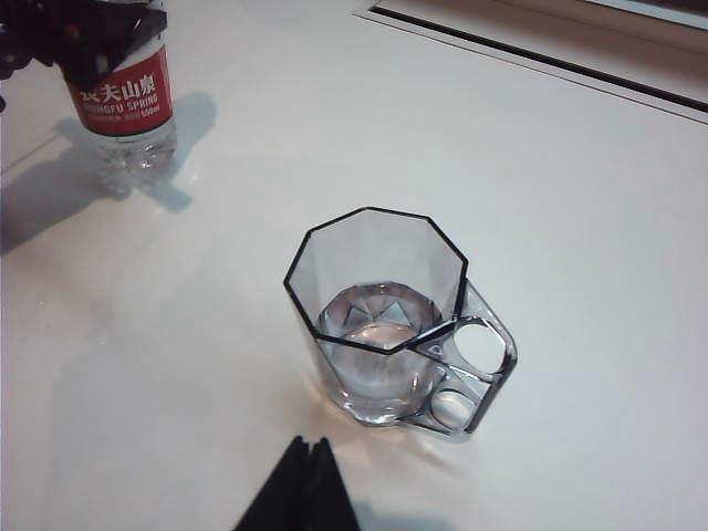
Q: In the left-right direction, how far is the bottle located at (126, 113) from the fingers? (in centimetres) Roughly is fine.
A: 15cm left.
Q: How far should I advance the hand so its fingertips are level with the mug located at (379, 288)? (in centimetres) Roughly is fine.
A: About 17cm.
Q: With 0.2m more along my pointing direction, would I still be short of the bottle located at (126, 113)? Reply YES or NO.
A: YES.
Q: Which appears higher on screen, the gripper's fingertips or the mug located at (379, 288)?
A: The mug located at (379, 288).
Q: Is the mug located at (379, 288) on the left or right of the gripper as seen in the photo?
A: Right.
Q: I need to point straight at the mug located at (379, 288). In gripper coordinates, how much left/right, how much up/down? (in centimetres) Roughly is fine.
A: 2cm right; 8cm down.
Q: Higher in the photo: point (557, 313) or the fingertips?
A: Point (557, 313).
